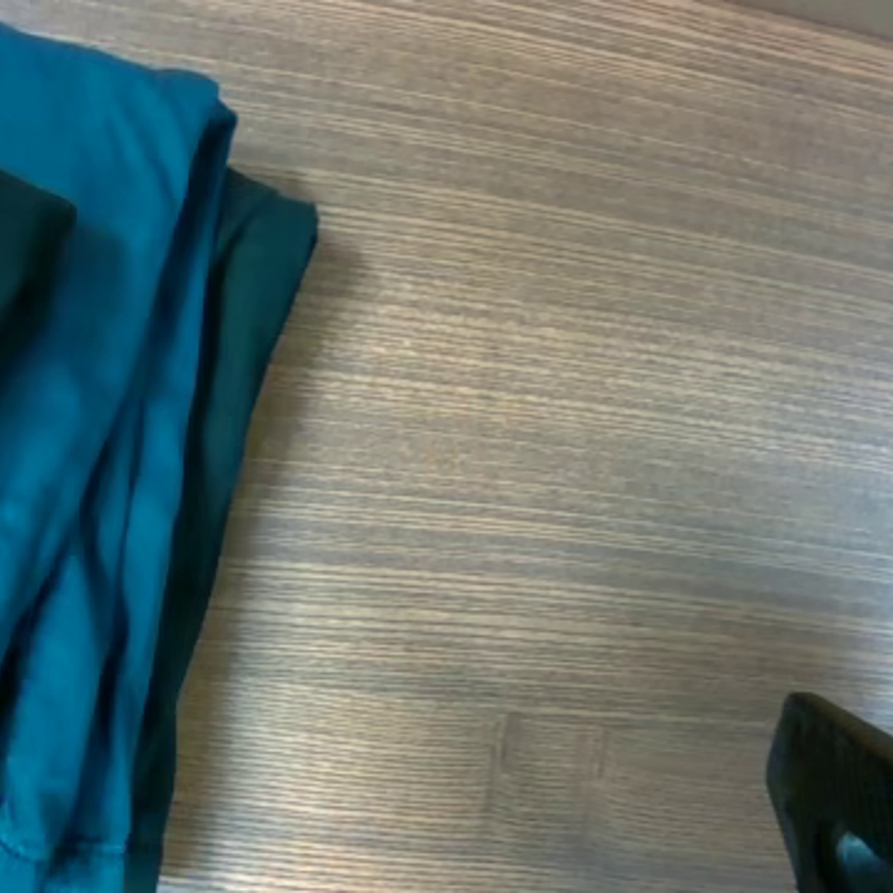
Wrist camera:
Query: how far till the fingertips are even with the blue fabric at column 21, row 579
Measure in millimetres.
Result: 85 millimetres.
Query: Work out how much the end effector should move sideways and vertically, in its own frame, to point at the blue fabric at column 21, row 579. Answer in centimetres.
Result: 8.6 centimetres to the left / 3.9 centimetres down.
